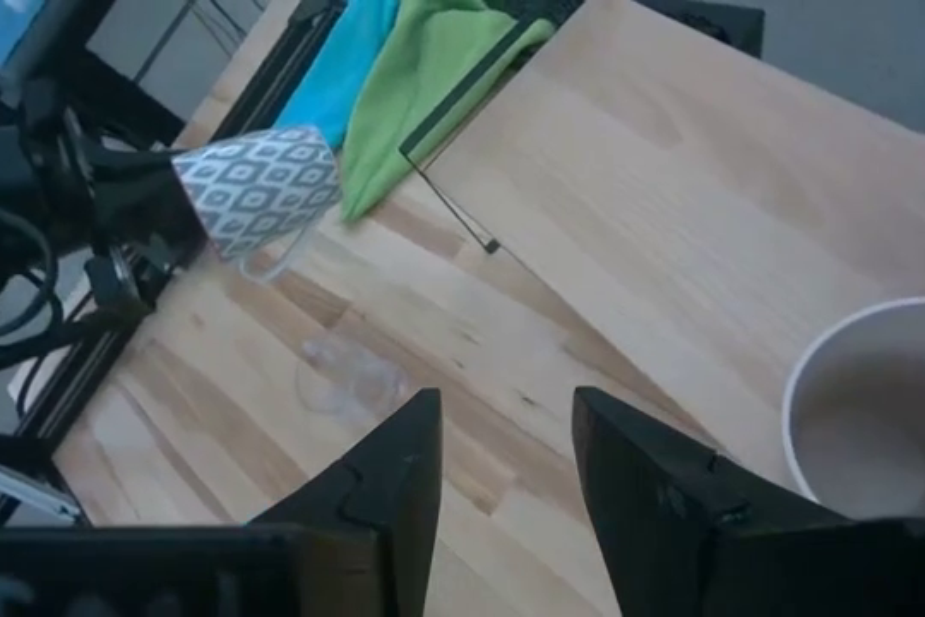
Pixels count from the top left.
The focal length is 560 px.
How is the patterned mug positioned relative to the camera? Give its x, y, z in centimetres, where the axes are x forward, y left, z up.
(38.4, 13.5, 9.4)
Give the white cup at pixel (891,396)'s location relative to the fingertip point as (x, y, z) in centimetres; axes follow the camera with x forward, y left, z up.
(10.2, -15.7, -1.4)
